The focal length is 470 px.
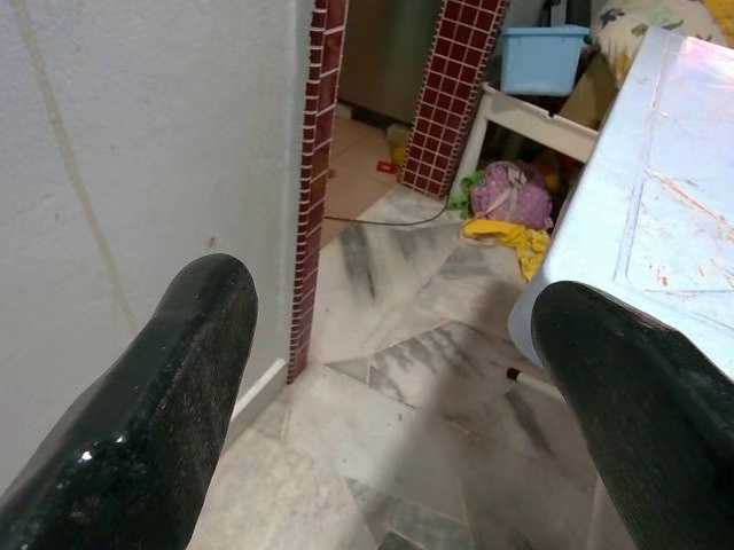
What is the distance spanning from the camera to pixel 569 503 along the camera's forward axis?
2.934 ft

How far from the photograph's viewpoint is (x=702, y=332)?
8.15 inches

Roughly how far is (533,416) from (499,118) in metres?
0.89

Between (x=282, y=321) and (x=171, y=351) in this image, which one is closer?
(x=171, y=351)

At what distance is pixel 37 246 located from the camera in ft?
1.21

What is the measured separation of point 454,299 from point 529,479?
1.604 feet

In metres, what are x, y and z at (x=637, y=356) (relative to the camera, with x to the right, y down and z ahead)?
(0.041, 0.012, 0.071)

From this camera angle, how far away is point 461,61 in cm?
133.7

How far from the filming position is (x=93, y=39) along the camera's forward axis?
335 mm

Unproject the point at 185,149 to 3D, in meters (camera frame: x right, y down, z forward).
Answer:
(-0.187, -0.128, 0.462)

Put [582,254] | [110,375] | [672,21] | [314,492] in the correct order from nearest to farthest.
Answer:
[110,375] → [582,254] → [314,492] → [672,21]

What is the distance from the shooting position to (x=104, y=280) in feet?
1.46

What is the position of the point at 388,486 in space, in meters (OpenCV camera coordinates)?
(0.029, 0.390, 0.865)

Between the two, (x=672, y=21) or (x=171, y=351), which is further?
(x=672, y=21)

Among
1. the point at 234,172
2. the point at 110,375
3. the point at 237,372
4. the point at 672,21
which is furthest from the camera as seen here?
the point at 672,21

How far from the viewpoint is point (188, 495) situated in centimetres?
6.8

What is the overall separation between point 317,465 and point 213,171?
597 mm

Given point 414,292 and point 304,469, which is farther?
point 414,292

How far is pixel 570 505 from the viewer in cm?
89.1

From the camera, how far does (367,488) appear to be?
85.8 centimetres

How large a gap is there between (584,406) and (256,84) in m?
0.52

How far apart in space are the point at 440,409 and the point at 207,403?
981 mm

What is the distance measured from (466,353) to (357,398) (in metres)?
0.30
